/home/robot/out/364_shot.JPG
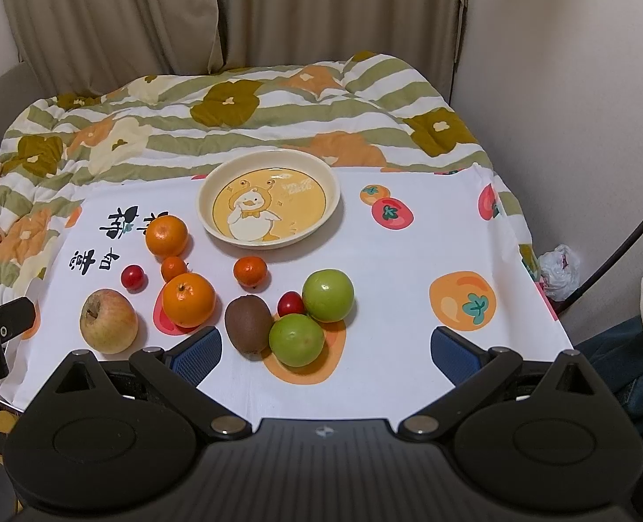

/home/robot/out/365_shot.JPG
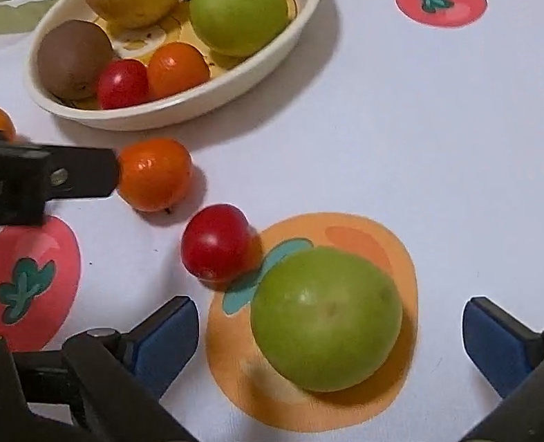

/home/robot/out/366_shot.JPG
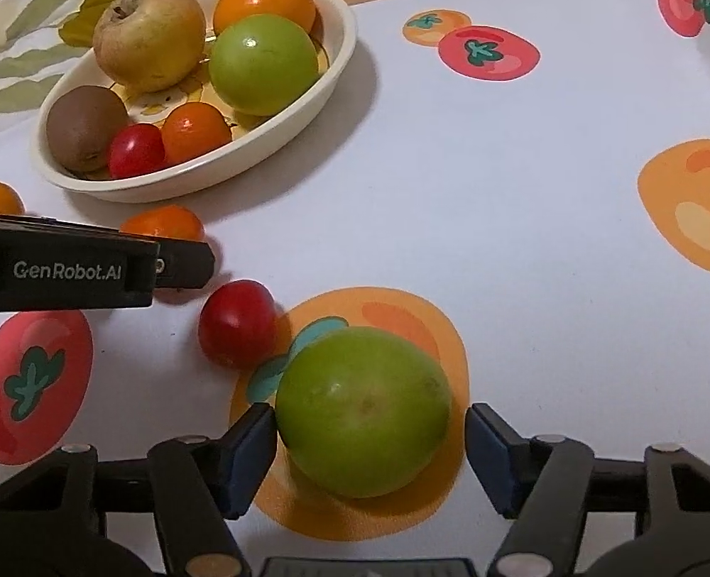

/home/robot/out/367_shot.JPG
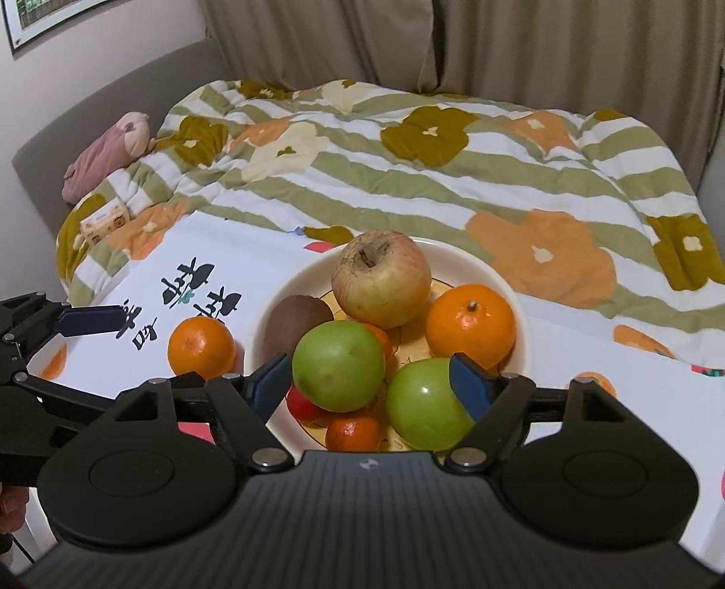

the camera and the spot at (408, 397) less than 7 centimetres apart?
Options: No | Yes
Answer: No
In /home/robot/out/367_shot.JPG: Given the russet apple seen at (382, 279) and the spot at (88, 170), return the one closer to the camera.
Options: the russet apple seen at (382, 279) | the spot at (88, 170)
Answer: the russet apple seen at (382, 279)
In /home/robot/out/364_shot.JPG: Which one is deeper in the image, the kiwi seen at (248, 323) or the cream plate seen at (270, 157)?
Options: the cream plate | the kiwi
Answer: the cream plate
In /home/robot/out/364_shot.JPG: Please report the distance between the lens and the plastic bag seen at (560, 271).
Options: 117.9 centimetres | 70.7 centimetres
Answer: 70.7 centimetres
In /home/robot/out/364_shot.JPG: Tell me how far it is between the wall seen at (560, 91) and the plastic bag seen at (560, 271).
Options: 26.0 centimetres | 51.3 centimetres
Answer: 51.3 centimetres
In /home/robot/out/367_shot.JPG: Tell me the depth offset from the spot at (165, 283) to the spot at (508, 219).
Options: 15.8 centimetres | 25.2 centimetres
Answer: 25.2 centimetres
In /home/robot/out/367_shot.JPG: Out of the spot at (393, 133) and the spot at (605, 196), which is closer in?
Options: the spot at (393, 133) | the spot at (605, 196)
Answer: the spot at (605, 196)
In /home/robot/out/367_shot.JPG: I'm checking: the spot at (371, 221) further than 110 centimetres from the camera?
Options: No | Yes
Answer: No
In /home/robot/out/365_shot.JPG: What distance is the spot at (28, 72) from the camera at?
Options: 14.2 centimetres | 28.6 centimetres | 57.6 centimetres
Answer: 28.6 centimetres
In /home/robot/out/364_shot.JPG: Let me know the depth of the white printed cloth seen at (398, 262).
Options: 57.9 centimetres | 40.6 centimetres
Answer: 40.6 centimetres
